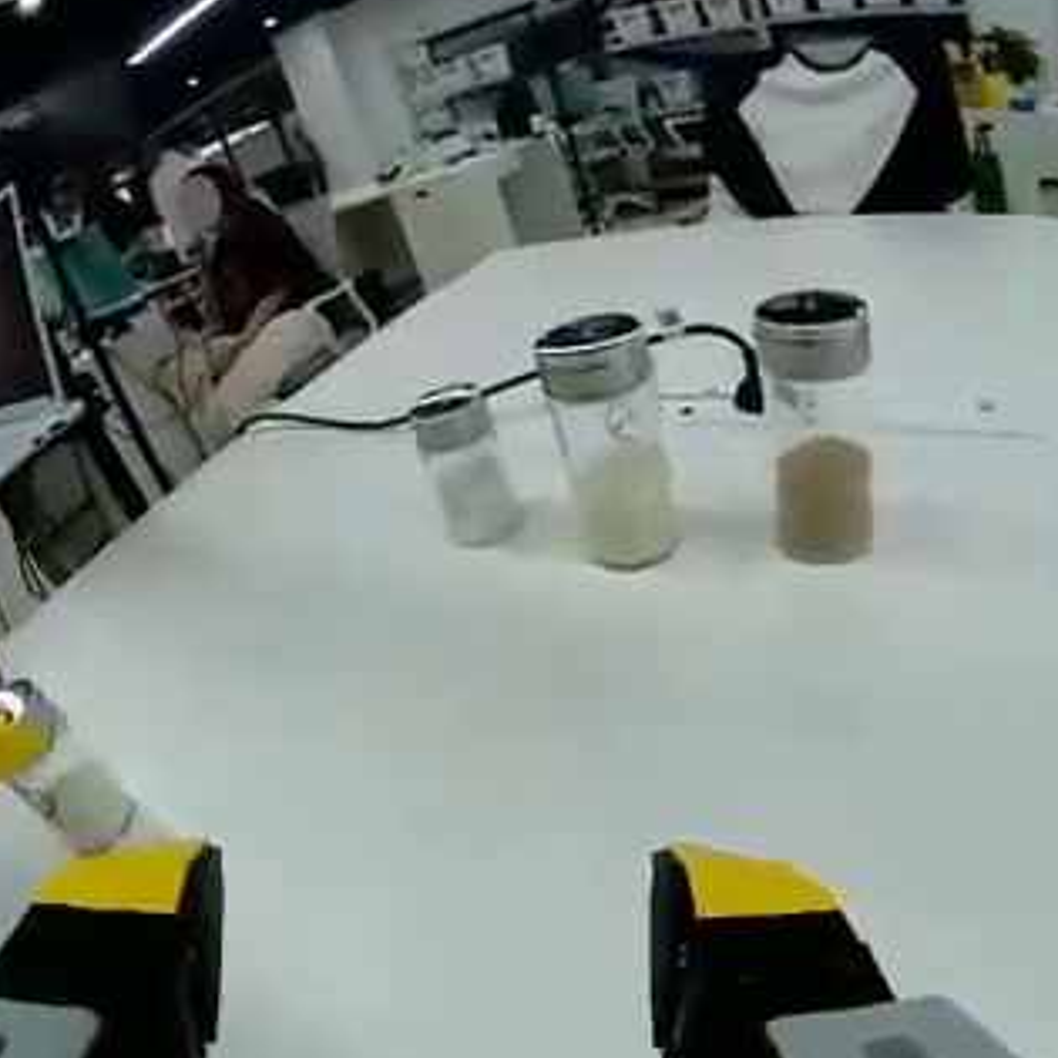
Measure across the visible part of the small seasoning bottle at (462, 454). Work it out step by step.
Real size ≈ 9.4 cm
Endpoints: (440, 388), (491, 541)
Apparent size = sqrt((491 - 440)^2 + (541 - 388)^2) = 161 px
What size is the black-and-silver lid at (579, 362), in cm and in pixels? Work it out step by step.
Real size ≈ 5.1 cm
Endpoints: (538, 373), (646, 346)
Apparent size = sqrt((646 - 538)^2 + (373 - 346)^2) = 111 px
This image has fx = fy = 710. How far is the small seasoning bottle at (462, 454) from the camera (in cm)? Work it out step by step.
Depth = focal length * real size / apparent size = 710 * 9.4 / 161 = 41.5 cm
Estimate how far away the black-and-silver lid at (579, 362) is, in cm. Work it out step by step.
Depth = focal length * real size / apparent size = 710 * 5.1 / 111 = 32.6 cm
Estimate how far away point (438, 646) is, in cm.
36.2
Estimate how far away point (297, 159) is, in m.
5.295
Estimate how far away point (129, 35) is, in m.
3.806
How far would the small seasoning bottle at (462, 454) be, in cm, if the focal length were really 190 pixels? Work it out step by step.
Depth = focal length * real size / apparent size = 190 * 9.4 / 161 = 11.1 cm
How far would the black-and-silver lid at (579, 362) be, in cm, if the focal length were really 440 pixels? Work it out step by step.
Depth = focal length * real size / apparent size = 440 * 5.1 / 111 = 20.2 cm
